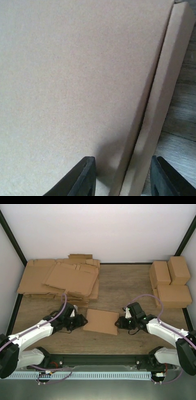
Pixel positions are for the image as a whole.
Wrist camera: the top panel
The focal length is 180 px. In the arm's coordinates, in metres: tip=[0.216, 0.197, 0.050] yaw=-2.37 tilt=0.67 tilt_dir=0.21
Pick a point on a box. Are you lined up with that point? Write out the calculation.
Box: at (67, 84)
Going straight down, the gripper lands at: (123, 166)
Offset right in the image: about -0.039 m
Offset up in the image: about 0.043 m
Image right, in the arm's axes = (cos(yaw), sin(yaw)) = (cos(-2.37), sin(-2.37)) = (-0.717, -0.697)
Image up, in the arm's axes = (-sin(yaw), cos(yaw)) = (0.697, -0.717)
Move = offset right * image right + offset up * image up = -0.039 * (-0.717, -0.697) + 0.043 * (0.697, -0.717) = (0.058, -0.004) m
New position = tip + move = (0.216, 0.197) + (0.058, -0.004) = (0.274, 0.193) m
Length of the move = sqrt(0.058^2 + (-0.004)^2) = 0.058 m
Lined up (within 0.02 m)? 0.058 >= 0.02, so no
